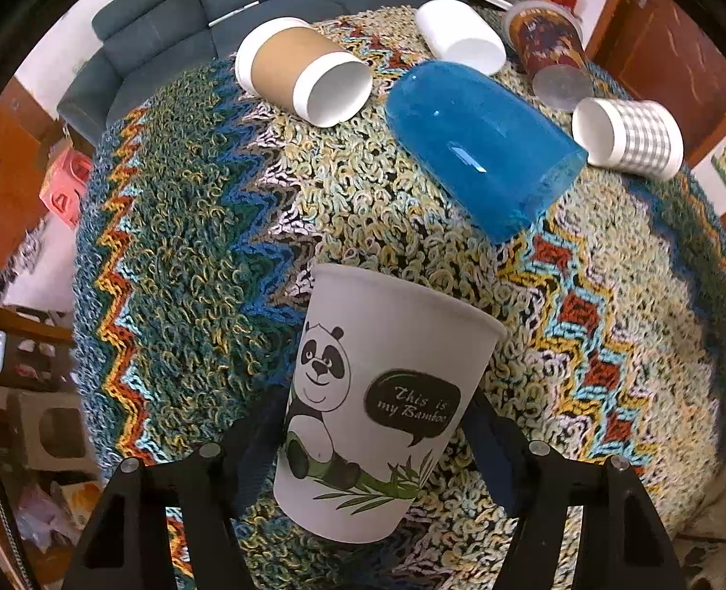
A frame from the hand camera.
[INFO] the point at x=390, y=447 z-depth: 2.9 in
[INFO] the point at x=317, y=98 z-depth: 5.7 in
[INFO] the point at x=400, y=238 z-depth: 5.9 in
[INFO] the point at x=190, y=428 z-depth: 5.0 in
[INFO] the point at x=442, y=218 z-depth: 6.0 in
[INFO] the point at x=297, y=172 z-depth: 6.6 in
